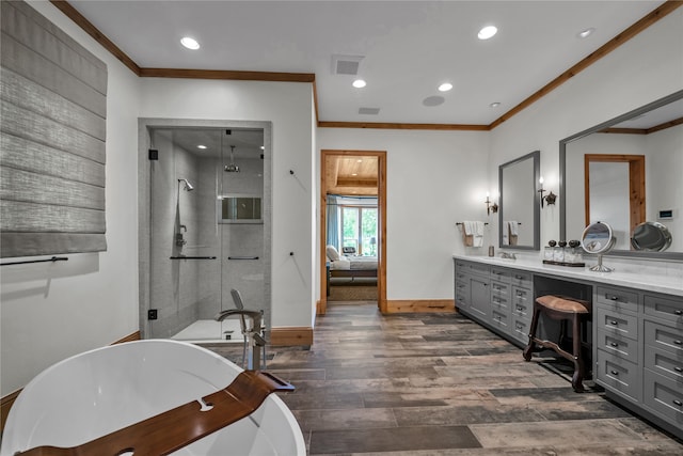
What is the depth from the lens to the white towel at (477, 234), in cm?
439.1
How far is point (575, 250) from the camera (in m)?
2.830
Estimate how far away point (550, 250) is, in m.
3.139
